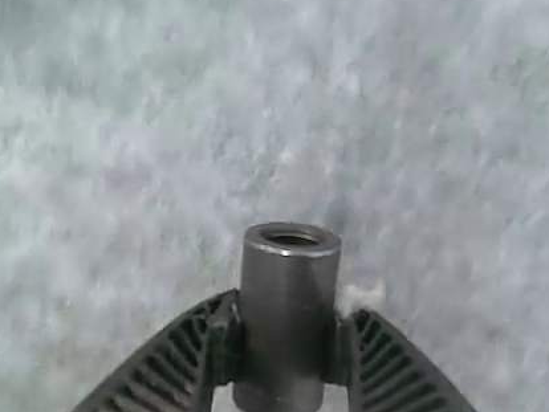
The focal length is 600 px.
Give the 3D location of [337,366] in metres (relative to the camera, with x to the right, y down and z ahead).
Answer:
(0.013, 0.033, 0.123)

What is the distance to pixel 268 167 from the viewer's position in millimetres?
168

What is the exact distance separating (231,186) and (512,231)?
0.084m

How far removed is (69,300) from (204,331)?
53 millimetres

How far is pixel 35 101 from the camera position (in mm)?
166

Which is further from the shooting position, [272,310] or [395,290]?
[395,290]

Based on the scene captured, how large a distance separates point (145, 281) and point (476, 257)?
0.093m

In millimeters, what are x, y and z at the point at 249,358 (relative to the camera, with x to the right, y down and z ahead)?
(-5, 31, 122)

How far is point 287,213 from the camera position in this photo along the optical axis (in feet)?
0.545

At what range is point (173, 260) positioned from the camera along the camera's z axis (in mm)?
161

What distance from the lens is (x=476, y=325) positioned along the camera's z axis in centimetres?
16.6

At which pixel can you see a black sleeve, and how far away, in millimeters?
[288,294], 116 millimeters

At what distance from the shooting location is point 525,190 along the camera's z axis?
0.576 feet

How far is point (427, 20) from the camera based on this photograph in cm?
18.1

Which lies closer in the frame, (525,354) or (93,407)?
(93,407)

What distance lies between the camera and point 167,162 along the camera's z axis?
6.54 inches

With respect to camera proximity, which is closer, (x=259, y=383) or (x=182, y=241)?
(x=259, y=383)

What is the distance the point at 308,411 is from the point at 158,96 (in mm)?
95
